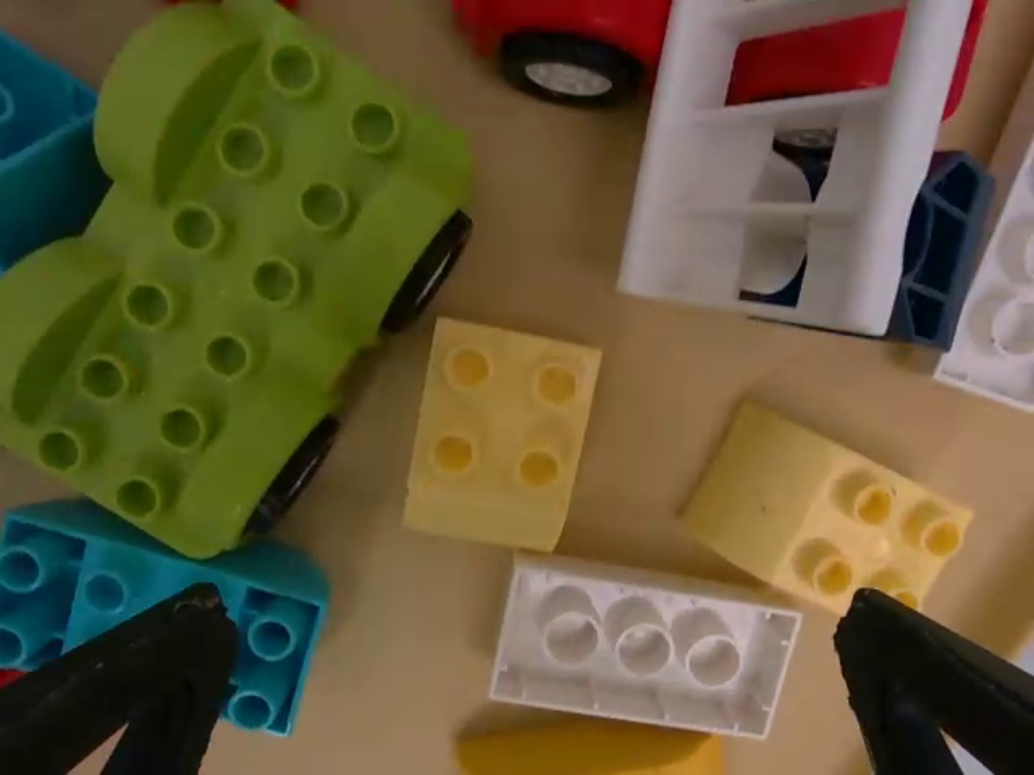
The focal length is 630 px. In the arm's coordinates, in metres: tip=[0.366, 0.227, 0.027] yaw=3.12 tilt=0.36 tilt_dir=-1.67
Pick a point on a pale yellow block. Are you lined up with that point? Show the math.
Pale yellow block: at (504, 433)
Going straight down, the gripper lands at: (528, 545)
Gap right in the image ≈ -0.005 m
Gap up in the image ≈ 0.024 m
Image right, in the arm's axes = (cos(yaw), sin(yaw)) = (cos(3.12), sin(3.12)) = (-1.000, 0.022)
Image up, in the arm's axes = (-sin(yaw), cos(yaw)) = (-0.022, -1.000)
Move = gap right × image right + gap up × image up = -0.005 × (-1.000, 0.022) + 0.024 × (-0.022, -1.000) = (0.004, -0.024) m
Target = tip + move = (0.366, 0.227) + (0.004, -0.024) = (0.370, 0.203) m
Length of the move = √(0.004² + (-0.024)²) = 0.024 m
Lined up (within 0.02 m)? 0.024 ≥ 0.02, so no
